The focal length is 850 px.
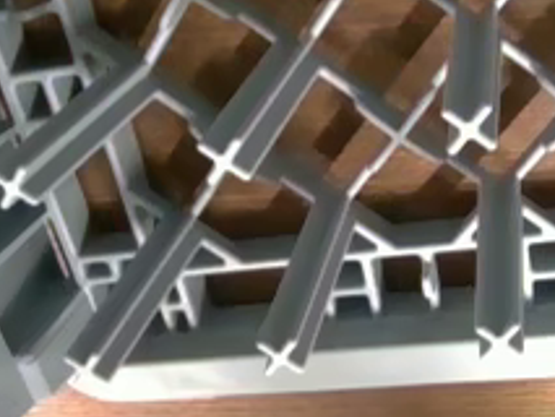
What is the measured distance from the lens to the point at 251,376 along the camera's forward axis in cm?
28.8

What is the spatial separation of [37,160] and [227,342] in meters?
0.113

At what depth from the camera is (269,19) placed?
25.7 cm

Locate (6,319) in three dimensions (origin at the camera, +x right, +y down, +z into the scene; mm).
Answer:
(-86, 35, 279)

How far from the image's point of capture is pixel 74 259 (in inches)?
11.93

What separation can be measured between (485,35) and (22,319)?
6.90 inches

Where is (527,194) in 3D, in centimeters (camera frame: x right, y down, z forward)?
(8.2, -0.5, 27.2)

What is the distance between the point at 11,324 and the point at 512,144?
0.560 feet

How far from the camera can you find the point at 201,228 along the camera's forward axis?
291 millimetres

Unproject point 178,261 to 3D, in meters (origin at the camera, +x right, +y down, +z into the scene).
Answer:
(-0.030, 0.017, 0.270)

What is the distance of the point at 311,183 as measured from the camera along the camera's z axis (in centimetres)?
27.7

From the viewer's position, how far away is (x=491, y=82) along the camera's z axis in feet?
0.595

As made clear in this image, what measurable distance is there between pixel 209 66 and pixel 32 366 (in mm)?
112

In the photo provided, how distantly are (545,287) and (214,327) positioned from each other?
11.6cm

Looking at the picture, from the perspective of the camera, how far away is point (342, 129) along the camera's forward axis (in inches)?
10.90

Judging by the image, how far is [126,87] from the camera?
0.251 meters

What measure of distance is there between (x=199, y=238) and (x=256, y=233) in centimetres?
2.4

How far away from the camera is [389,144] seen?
25.0 cm
